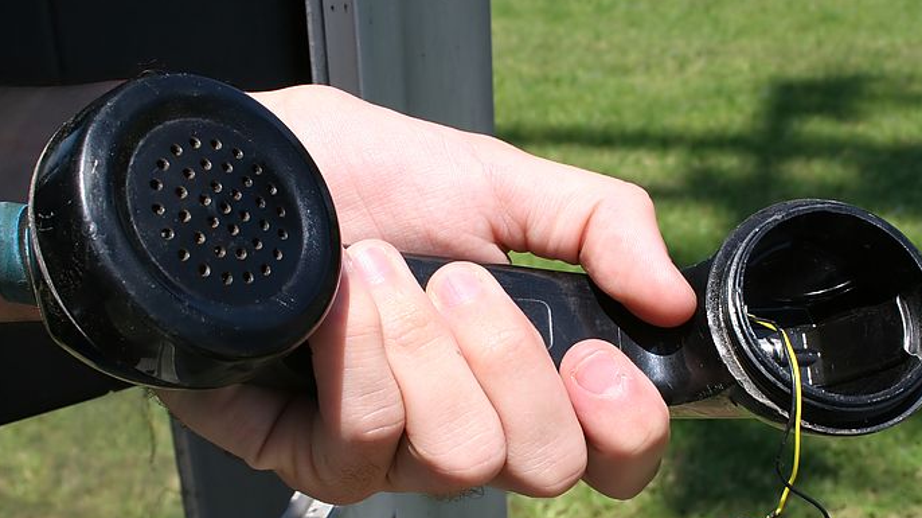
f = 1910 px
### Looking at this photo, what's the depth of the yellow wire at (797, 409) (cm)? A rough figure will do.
Approx. 49 centimeters.

